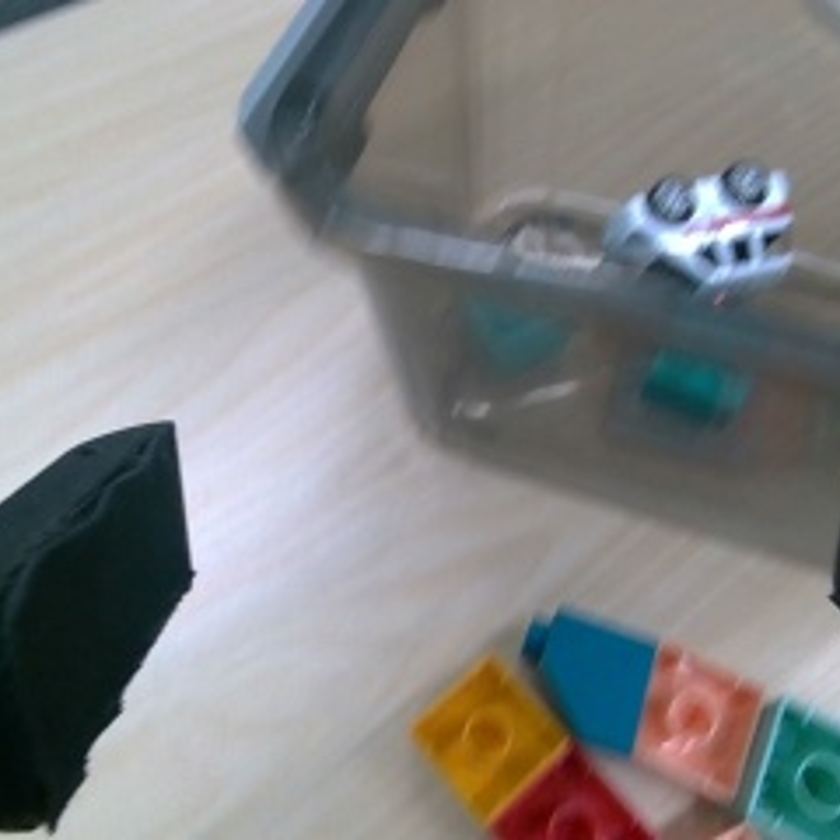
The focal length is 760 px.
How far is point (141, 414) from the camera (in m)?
0.276
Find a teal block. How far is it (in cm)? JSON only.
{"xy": [820, 771], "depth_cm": 19.2}
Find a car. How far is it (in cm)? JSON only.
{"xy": [701, 229], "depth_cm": 25.8}
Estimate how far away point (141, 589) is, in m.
0.082
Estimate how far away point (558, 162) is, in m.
0.328
